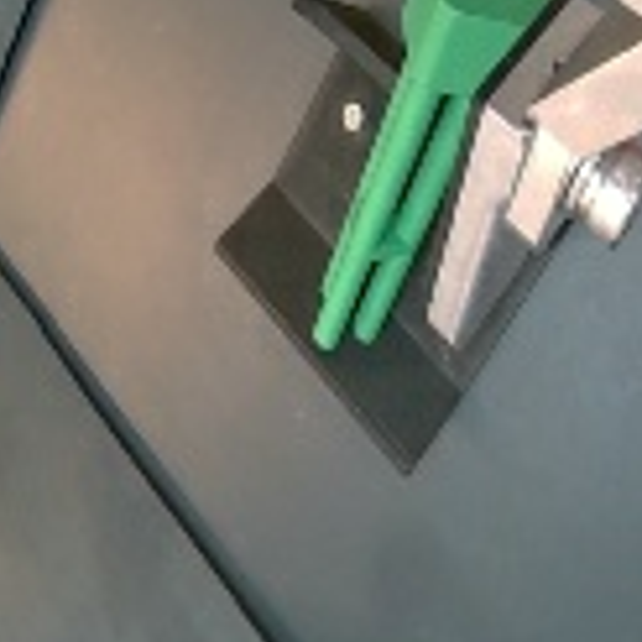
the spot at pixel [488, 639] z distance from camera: 0.400 m.
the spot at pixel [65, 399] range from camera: 0.463 m.
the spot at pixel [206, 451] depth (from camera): 0.448 m.
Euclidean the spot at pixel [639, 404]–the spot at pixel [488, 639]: 0.110 m.
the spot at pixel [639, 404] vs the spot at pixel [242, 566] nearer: The spot at pixel [639, 404].
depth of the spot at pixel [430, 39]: 0.261 m.
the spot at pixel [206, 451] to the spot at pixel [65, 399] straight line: 0.088 m.
